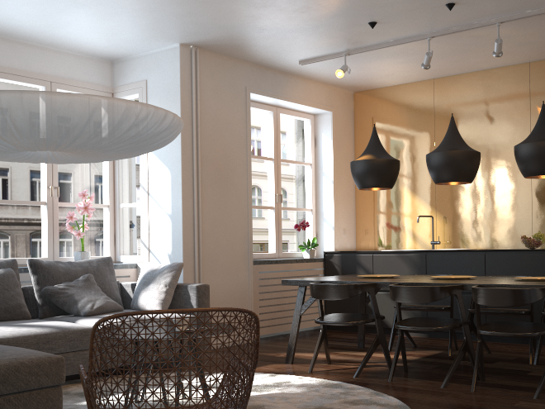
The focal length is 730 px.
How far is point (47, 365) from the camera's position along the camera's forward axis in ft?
12.0

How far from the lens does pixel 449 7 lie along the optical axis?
568 cm

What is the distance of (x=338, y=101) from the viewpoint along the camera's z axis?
28.2 ft

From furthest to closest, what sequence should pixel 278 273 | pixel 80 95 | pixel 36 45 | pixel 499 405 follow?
1. pixel 278 273
2. pixel 36 45
3. pixel 499 405
4. pixel 80 95

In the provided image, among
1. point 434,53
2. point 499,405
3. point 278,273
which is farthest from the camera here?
point 278,273

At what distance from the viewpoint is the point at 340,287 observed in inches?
206

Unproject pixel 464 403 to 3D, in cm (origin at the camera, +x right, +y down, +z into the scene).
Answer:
(114, 118, 425)

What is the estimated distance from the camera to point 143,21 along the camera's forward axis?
19.7 feet

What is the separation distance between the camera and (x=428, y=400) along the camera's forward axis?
436 centimetres

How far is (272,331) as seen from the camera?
7445 millimetres

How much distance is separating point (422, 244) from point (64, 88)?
4138mm

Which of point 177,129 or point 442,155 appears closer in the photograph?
point 177,129

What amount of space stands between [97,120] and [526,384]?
3.28m

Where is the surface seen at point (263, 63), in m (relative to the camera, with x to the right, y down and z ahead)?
(-0.09, -1.41, 7.41)

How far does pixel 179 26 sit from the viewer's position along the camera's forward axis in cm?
615

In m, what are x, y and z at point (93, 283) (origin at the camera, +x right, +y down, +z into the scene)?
(-1.46, 0.65, 5.97)

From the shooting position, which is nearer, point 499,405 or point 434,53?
point 499,405

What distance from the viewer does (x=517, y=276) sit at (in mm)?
6138

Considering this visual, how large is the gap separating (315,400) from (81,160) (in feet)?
6.48

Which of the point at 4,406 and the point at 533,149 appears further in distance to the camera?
the point at 533,149

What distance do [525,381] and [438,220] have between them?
3333mm

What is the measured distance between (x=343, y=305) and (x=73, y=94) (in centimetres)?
523

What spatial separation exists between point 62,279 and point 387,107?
173 inches
